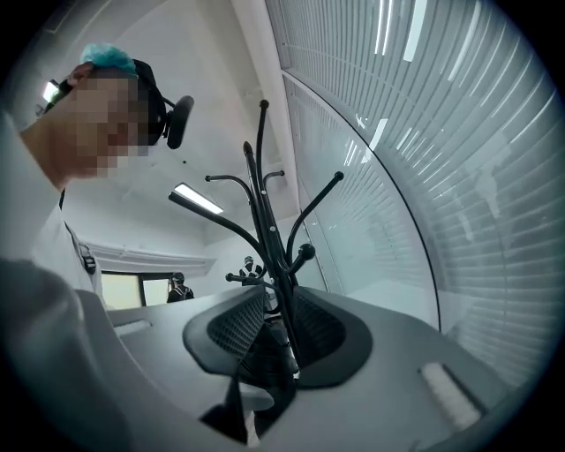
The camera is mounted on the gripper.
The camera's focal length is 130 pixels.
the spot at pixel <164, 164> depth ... 200.7cm
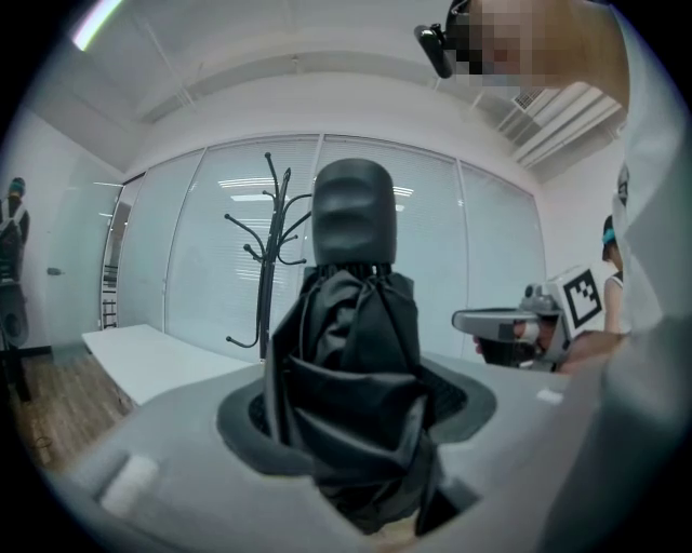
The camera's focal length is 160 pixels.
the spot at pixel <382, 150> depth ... 114.1cm
